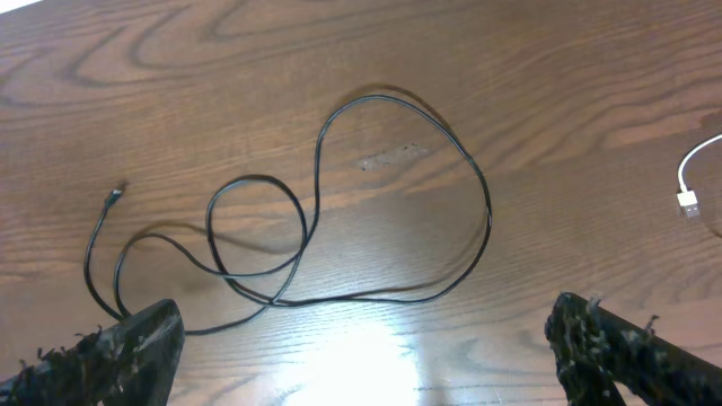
(1) In this picture, how far from the camera is the point at 377,364?
Solution: about 0.435 m
(2) From the camera, how far is the point at 181,71?
Solution: about 0.457 m
(3) Less than 1.1 m between the lens and the point at 272,373?
Solution: yes
(4) How far away from the viewer does the point at 606,34 sit?
Solution: about 0.394 m
(5) i need the depth for the point at 266,173
Solution: about 0.446 m
(6) If I'm looking through this camera, how far away is the point at 20,179?
Solution: about 0.489 m
